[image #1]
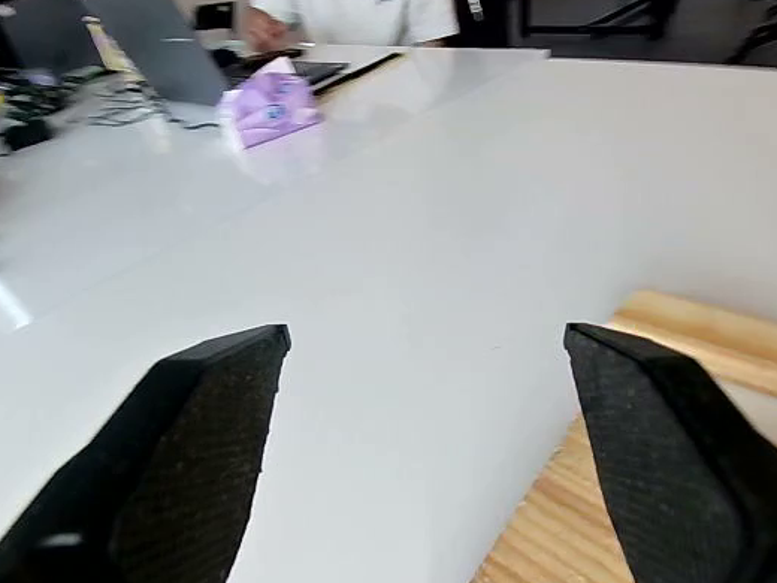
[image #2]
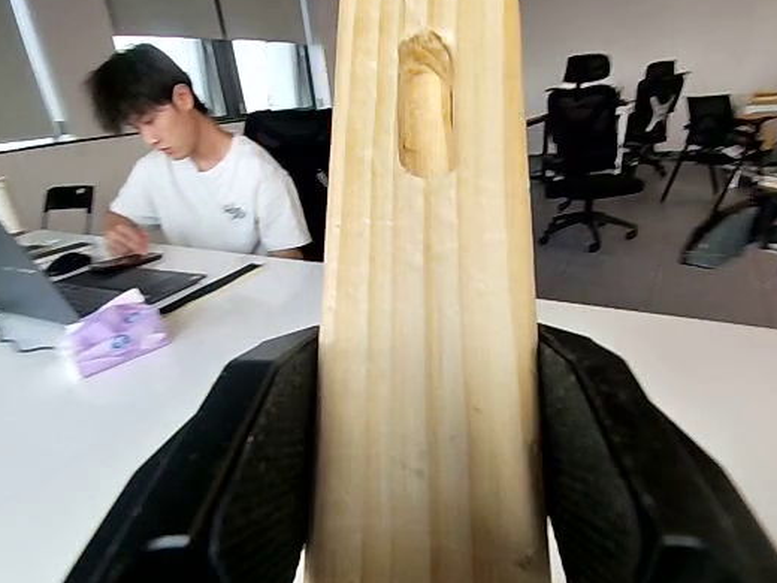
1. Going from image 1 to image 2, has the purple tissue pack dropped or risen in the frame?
dropped
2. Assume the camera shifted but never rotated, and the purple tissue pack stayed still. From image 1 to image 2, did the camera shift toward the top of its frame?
yes
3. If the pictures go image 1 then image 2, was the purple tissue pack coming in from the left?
no
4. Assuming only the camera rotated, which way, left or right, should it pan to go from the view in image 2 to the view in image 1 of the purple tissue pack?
left
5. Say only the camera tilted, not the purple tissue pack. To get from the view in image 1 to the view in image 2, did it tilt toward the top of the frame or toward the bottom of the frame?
toward the top of the frame
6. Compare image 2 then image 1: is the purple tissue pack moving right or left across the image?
right
